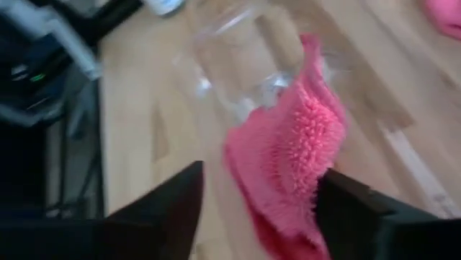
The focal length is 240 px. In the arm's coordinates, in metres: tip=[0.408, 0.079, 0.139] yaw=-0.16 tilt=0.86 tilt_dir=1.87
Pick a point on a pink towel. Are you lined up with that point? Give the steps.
Pink towel: at (282, 147)
Going straight down, the gripper lands at: (313, 199)
Offset right in the image ≈ 0.012 m, after correcting for the viewing angle (in raw pixels, the point is left of the landing spot)
Offset up in the image ≈ 0.011 m
Image right, in the arm's axes = (cos(yaw), sin(yaw)) = (cos(-0.16), sin(-0.16)) = (0.987, -0.159)
Image up, in the arm's axes = (-sin(yaw), cos(yaw)) = (0.159, 0.987)
Move = offset right × image right + offset up × image up = 0.012 × (0.987, -0.159) + 0.011 × (0.159, 0.987) = (0.014, 0.009) m
Target = tip + move = (0.408, 0.079) + (0.014, 0.009) = (0.422, 0.088) m
Distance to move = √(0.014² + 0.009²) = 0.017 m
Lined up (within 0.02 m)? 0.017 < 0.02, so yes
